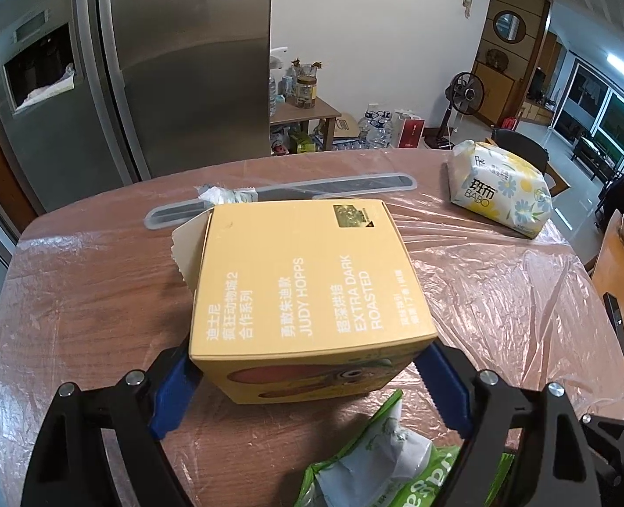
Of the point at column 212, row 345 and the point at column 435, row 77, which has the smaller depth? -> the point at column 212, row 345
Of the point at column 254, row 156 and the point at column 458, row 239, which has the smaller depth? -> the point at column 458, row 239
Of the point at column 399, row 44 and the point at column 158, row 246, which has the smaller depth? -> the point at column 158, row 246
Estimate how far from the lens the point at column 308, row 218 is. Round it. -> ~12 cm
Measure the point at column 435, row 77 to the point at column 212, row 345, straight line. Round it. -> ~241 cm
